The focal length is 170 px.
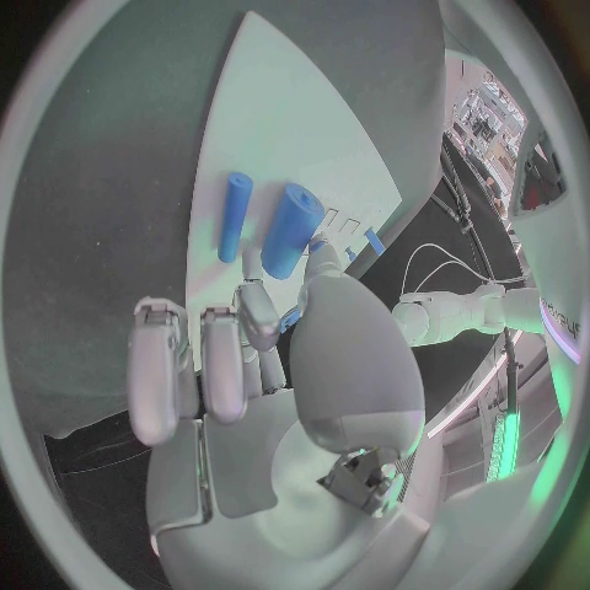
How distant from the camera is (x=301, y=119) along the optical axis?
0.08 meters

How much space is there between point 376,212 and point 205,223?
26.5 centimetres

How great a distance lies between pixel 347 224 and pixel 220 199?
0.14 m

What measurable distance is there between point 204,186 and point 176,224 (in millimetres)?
27

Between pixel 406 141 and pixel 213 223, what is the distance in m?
0.24

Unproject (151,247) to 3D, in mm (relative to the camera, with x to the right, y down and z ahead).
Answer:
(-85, -24, 81)

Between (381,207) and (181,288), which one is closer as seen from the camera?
(181,288)

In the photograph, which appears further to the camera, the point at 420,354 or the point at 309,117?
the point at 420,354

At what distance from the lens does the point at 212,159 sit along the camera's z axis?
0.07 m

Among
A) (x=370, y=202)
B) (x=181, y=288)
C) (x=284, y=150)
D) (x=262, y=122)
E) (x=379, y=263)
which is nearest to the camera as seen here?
(x=262, y=122)

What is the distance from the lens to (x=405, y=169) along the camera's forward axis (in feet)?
0.64

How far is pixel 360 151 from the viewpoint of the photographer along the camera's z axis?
0.12 metres

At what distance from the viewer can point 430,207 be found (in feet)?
1.69

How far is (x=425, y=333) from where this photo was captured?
0.33 metres

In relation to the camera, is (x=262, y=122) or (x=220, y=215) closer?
(x=262, y=122)

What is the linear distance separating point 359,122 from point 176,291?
186 millimetres

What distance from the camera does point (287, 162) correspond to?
0.10 m

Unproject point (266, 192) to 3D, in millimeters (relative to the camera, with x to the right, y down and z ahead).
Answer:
(-15, -56, 105)

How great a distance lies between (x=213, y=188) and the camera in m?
0.08

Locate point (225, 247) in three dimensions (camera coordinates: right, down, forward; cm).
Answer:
(-4.1, -2.4, 10.1)

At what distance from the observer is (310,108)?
0.239ft

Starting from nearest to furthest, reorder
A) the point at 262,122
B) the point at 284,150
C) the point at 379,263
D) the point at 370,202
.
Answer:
the point at 262,122
the point at 284,150
the point at 370,202
the point at 379,263

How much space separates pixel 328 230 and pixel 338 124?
8.6 cm
